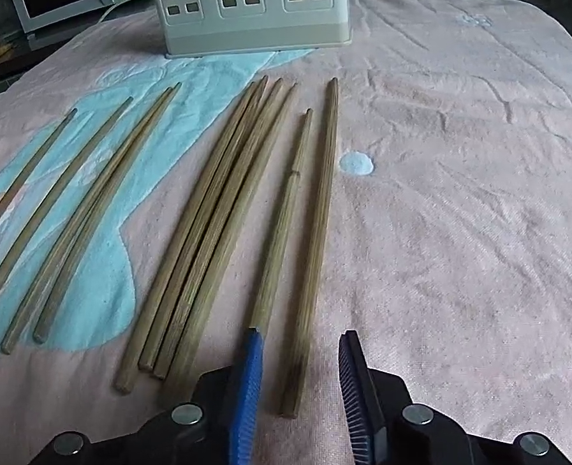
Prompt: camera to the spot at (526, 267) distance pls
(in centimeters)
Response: 15.5 centimeters

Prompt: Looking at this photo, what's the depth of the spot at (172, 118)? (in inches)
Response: 11.0 inches

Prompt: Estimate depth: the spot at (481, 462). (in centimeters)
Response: 6.4 centimeters

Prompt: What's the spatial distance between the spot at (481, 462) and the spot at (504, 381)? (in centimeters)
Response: 7.3 centimeters

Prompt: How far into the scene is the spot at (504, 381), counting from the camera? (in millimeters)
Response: 123 millimeters

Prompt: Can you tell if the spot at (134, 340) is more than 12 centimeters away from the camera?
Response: yes

